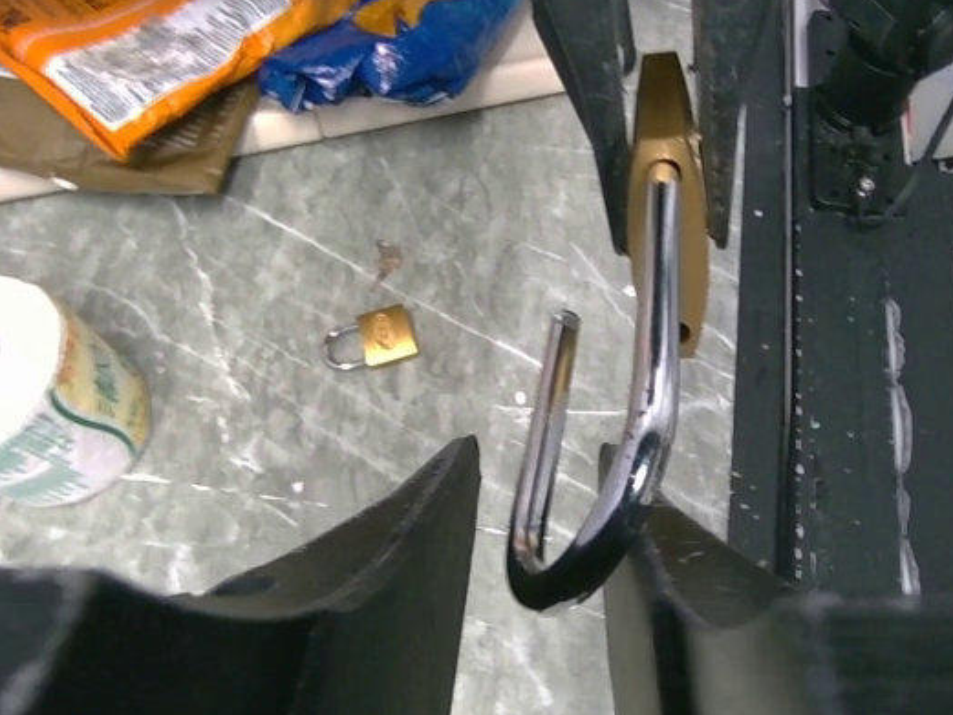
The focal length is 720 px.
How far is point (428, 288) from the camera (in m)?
0.478
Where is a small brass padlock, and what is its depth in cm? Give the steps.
Pixel: (388, 333)
Edge pixels: (324, 353), (412, 329)
Size in the image = √((412 - 324)² + (353 - 329)²) = 91 px
Real size ≈ 5.9 cm
Depth = focal length · real size / size in the image = 720 · 5.9 / 91 = 46.7 cm
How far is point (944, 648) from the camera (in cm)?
3.2
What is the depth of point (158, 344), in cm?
45.3
